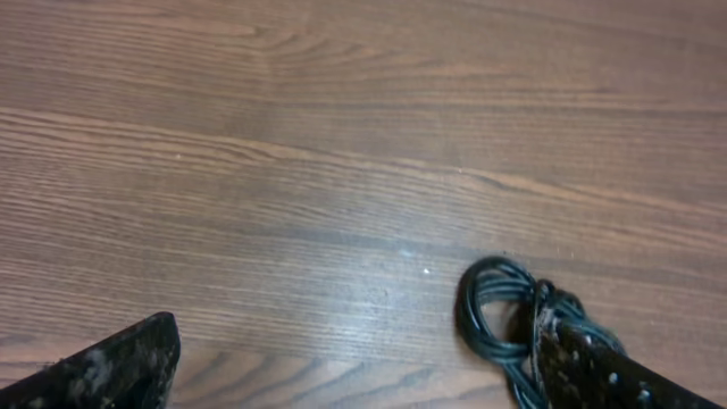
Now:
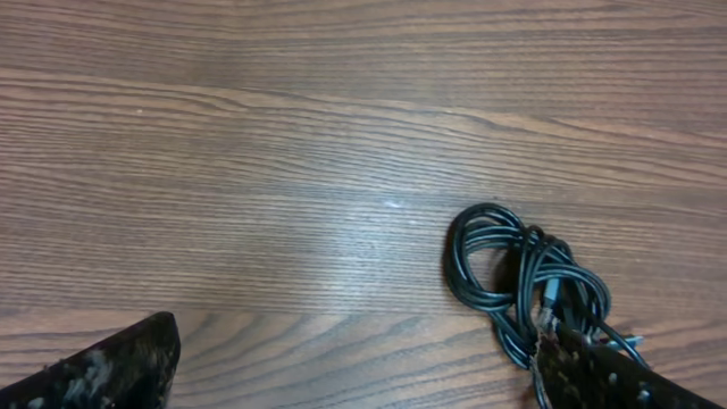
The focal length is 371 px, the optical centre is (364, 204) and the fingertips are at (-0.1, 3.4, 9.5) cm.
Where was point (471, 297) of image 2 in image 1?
[485, 347]
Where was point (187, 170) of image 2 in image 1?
[215, 211]
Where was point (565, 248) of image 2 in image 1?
[576, 302]
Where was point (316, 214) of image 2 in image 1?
[332, 258]
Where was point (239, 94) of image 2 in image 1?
[269, 147]
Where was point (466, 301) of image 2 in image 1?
[479, 352]
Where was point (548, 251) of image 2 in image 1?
[559, 305]
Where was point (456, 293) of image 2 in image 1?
[469, 344]
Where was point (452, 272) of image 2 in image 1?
[465, 321]
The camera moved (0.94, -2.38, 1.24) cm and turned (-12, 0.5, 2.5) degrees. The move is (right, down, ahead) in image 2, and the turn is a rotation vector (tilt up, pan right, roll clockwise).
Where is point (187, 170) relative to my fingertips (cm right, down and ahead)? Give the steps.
Match in image 1: (215, 211)
Lens distortion: small
With the camera's turn undone = (215, 211) rotated by (12, -0.5, -2.5) degrees = (207, 139)
Disparity in y = 139 − 170 = -31 px
Pixels from centre = 139 − 204 = -65 px
Depth = (focal length × move down − pixels from centre × move ahead) / disparity = (371 × (-2.38) − (-65) × 1.24) / (-31) = (-882.98 − (-80.6)) / (-31) = -802.38 / (-31) = 25.9 cm
Right of the camera = (x − centre x) × depth / focal length = (187 − 364) × 25.9 / 371 = -12.4 cm
Down from the camera = (y − centre y) × depth / focal length = (170 − 204) × 25.9 / 371 = -2.4 cm
From the fingertips = (right, down, depth) − fingertips = (-12.4, -2.4, 25.9) − (-0.1, 3.4, 9.5) = (-12.3, -5.8, 16.4) cm
Between the fingers? no
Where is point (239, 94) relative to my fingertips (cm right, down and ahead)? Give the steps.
Match in image 1: (269, 147)
Lens distortion: small
With the camera's turn undone = (269, 147) rotated by (12, -0.5, -2.5) degrees = (256, 68)
Disparity in y = 68 − 94 = -26 px
Pixels from centre = 68 − 204 = -136 px
Depth = (focal length × move down − pixels from centre × move ahead) / disparity = (371 × (-2.38) − (-136) × 1.24) / (-26) = (-882.98 − (-168.64)) / (-26) = -714.34 / (-26) = 27.5 cm
Right of the camera = (x − centre x) × depth / focal length = (239 − 364) × 27.5 / 371 = -9.3 cm
Down from the camera = (y − centre y) × depth / focal length = (94 − 204) × 27.5 / 371 = -8.2 cm
From the fingertips = (right, down, depth) − fingertips = (-9.3, -8.2, 27.5) − (-0.1, 3.4, 9.5) = (-9.2, -11.6, 18.0) cm
Between the fingers? no
